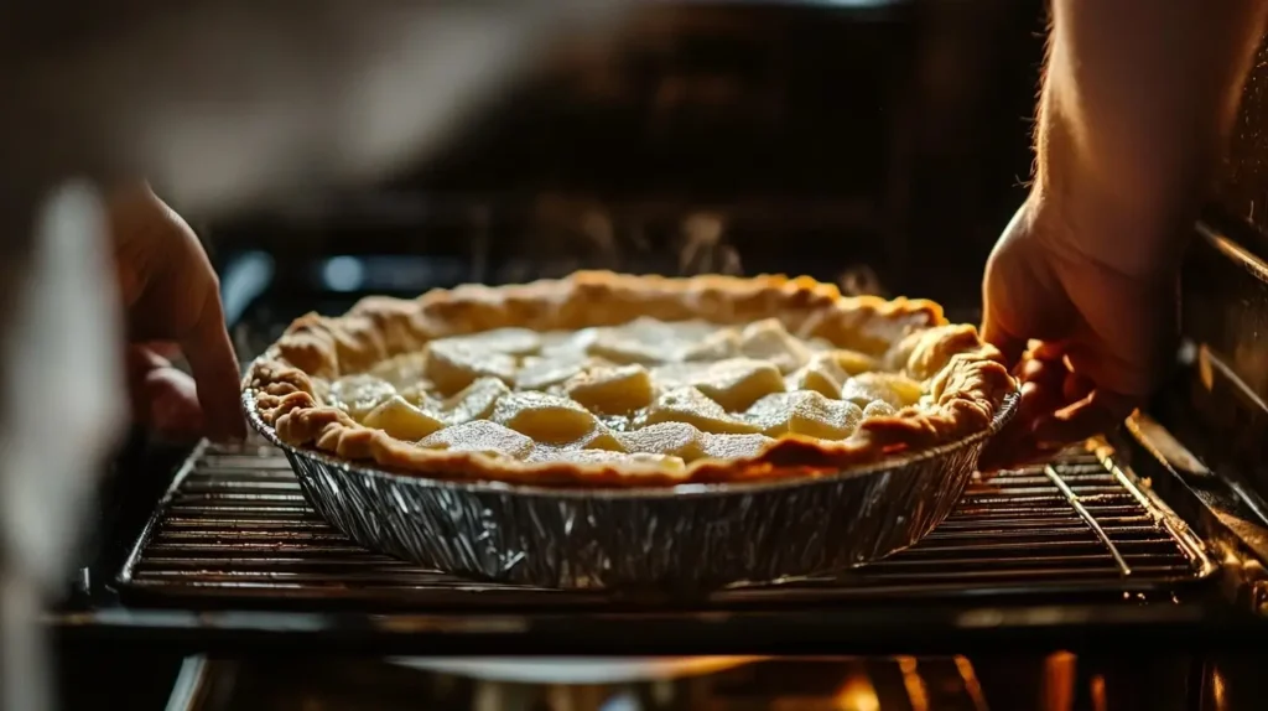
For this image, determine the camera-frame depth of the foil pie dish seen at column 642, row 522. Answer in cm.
I'd estimate 56.9 cm.

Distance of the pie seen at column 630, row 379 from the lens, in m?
That's 0.687 m.

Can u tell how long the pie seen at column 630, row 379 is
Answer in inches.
10.7 in.

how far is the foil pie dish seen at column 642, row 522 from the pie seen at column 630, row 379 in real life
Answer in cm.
Around 12.5 cm, point to point.

